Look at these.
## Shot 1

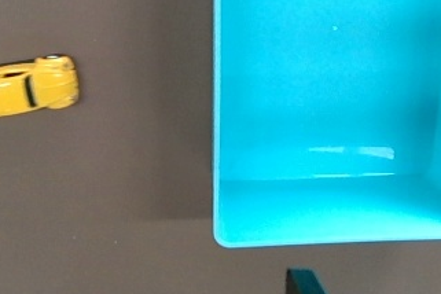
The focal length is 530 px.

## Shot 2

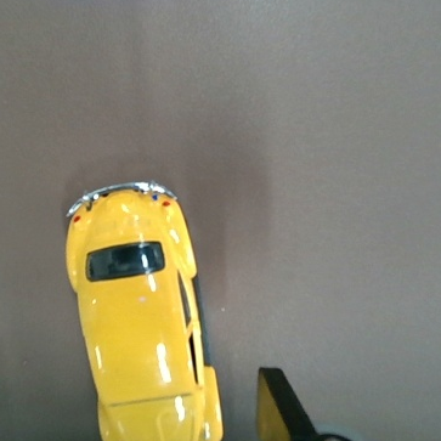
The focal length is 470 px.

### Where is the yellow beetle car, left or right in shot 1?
Left.

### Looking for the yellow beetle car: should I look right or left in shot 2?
Left.

